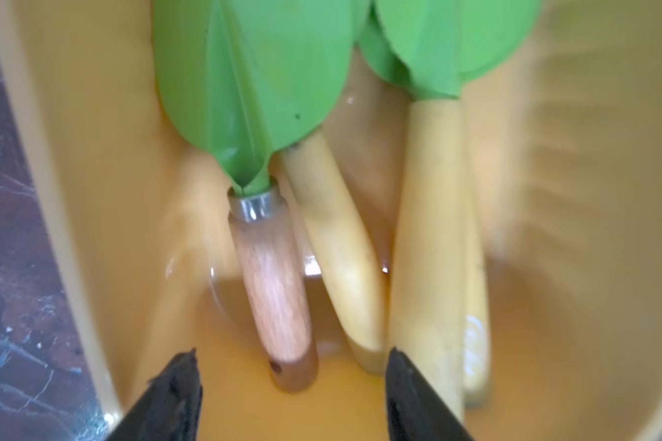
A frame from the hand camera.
- Give me the in-plane correction for aiming the gripper at the yellow bin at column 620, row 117. I need it in cm.
- 10.3 centimeters to the right and 5.8 centimeters up should do it.
